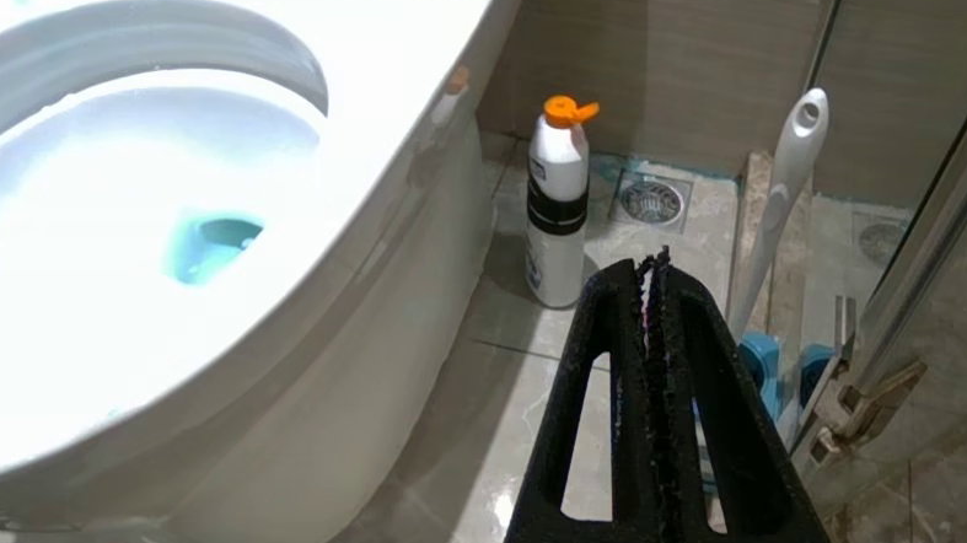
<question>With the gripper opened to 10 centimetres, will the white bottle at (x=557, y=211) fit between the fingers? True or false?</question>
<answer>True</answer>
<question>Depth-wise, the white bottle at (x=557, y=211) or the toilet bowl at (x=143, y=106): which comes first?</question>
<answer>The toilet bowl</answer>
<question>How far is the white bottle at (x=557, y=211) from the toilet bowl at (x=143, y=106)? Use centimeters. No need to be exact. Write numbers in words.</question>
<answer>Thirty-nine centimetres</answer>
